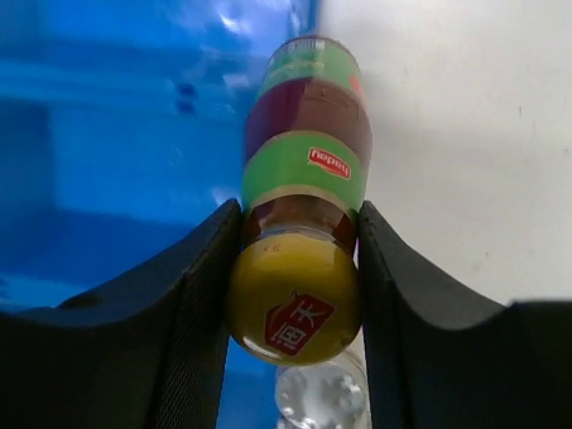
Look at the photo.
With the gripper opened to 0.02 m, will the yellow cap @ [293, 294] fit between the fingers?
no
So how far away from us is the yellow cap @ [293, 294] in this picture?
Around 0.109 m.
